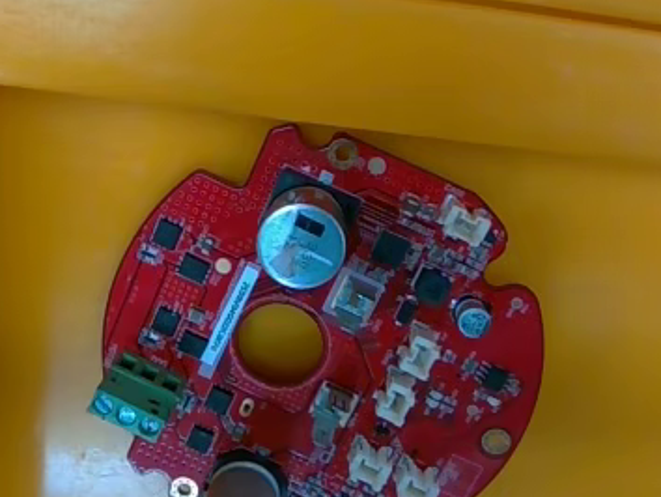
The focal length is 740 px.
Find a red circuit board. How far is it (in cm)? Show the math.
Pixel: (450, 421)
Edges: (127, 250), (525, 429)
Size in pixels = √((525 - 127)² + (429 - 250)²) = 436 px
Physical size ≈ 9.1 cm
Depth = focal length × physical size / size in pixels = 740 × 9.1 / 436 = 15.4 cm
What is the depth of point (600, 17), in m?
0.08
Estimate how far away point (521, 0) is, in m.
0.08
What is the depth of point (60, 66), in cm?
7.8
